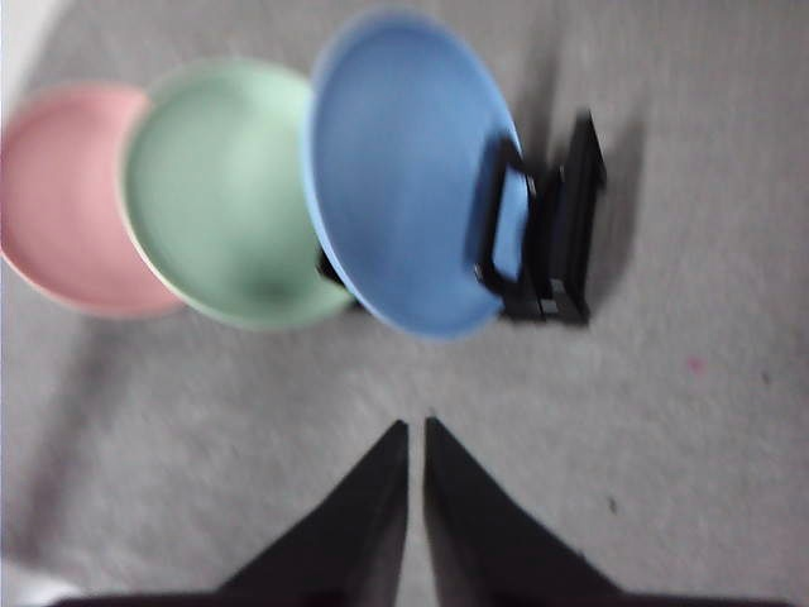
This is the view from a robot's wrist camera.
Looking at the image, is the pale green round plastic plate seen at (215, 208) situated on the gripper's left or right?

Should be left.

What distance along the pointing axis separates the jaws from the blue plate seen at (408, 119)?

Still 26.5cm.

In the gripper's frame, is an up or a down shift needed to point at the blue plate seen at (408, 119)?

It's up in the gripper's frame.

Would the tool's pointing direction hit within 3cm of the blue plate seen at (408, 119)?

no

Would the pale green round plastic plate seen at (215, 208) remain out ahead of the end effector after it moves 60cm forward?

no

